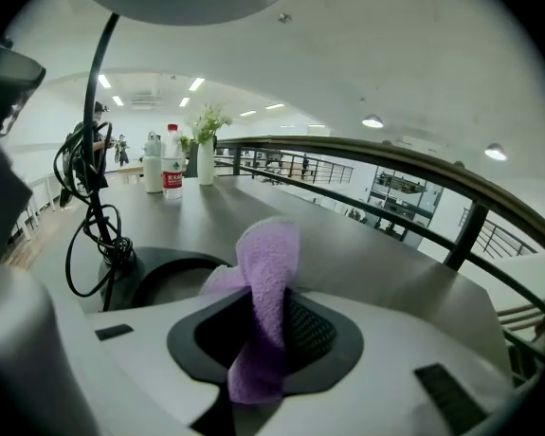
> How far away does the spot at column 332, row 193 sit from the point where this was shot? Use inches. A rough figure will do.
24 inches
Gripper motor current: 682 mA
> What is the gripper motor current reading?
The gripper motor current is 682 mA.
> How far from the spot at column 149, row 252 is the purple cloth at column 269, row 260? Use inches. A rough figure will do.
7 inches
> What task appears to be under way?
Handling a purple cloth at a table
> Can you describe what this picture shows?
A wide-angle view of a gripper with a purple cloth over a grey table, with bottles, a vase of flowers and a dark railing in a bright indoor space.
> Work out which of the spot at column 338, row 272 and the spot at column 149, row 252 is closer to the camera.
the spot at column 149, row 252
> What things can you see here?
Purple cloth, gripper, bottles, flower vase, table, black cable, railing, ceiling lights
> Which object lies further away from the lens, the purple cloth at column 269, row 260 or the spot at column 146, row 209?
the spot at column 146, row 209
